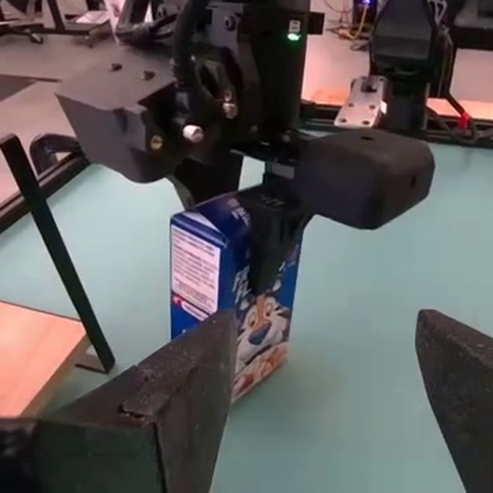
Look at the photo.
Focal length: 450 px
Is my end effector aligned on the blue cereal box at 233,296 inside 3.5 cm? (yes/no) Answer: No
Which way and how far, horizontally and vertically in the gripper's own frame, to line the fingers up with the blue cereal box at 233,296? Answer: 3.9 cm left, 4.7 cm down
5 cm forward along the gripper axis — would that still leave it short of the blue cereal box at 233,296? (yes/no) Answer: Yes
